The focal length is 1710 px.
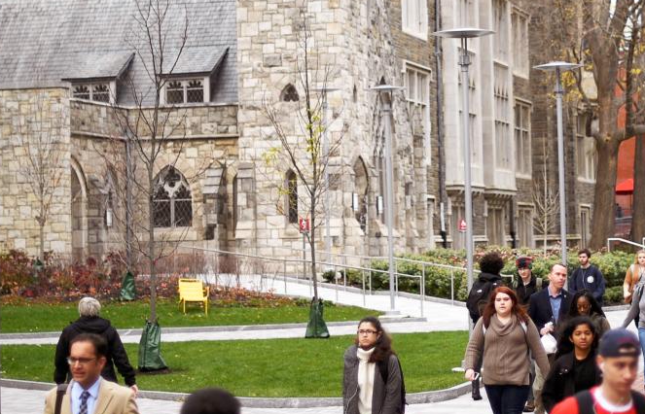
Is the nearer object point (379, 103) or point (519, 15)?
point (379, 103)

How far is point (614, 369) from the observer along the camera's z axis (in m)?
6.92

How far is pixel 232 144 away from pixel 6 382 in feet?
81.0

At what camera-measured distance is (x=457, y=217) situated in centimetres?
5608

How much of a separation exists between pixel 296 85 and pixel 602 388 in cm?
3940

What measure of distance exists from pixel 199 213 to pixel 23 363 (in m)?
22.4

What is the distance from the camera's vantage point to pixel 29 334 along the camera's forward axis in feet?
100

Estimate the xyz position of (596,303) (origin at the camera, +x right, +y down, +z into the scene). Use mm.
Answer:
(2528, 899, 15729)

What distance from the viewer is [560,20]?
55.9 m

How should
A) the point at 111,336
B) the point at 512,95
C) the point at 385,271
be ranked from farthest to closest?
the point at 512,95 → the point at 385,271 → the point at 111,336

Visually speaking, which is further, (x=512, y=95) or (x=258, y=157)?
(x=512, y=95)

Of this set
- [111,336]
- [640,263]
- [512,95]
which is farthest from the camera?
[512,95]

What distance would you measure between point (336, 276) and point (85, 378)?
33.6 meters

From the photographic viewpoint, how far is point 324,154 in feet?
152

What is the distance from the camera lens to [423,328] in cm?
3205

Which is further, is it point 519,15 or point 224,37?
point 519,15

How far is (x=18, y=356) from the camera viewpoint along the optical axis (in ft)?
86.4

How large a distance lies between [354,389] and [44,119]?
31.3 metres

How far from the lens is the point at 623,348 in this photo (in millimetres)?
6959

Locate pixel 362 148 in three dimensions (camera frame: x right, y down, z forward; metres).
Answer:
(1.10, -1.63, 47.52)

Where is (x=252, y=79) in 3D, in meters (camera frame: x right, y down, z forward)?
(-1.89, -3.46, 46.61)

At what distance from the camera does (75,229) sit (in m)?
44.1

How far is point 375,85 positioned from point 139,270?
33.6ft
